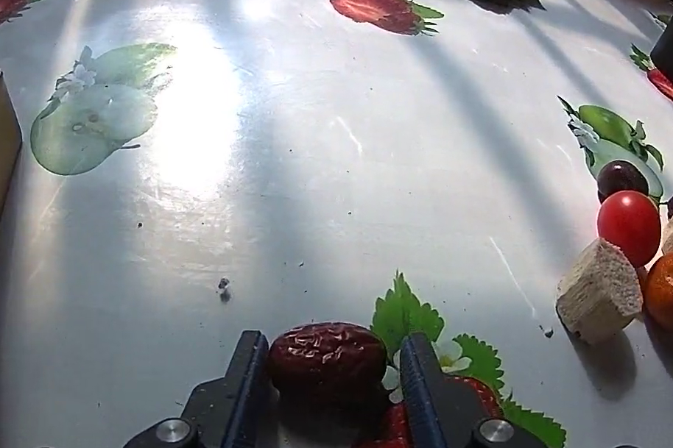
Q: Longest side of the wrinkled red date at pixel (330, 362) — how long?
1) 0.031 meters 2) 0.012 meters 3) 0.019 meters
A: 1
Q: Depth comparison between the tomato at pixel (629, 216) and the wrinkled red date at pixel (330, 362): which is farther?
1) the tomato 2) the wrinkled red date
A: 1
